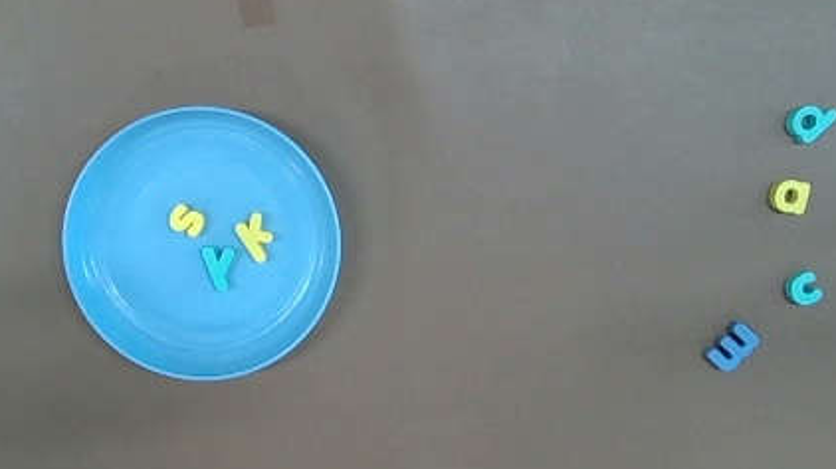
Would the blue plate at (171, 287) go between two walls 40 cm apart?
yes

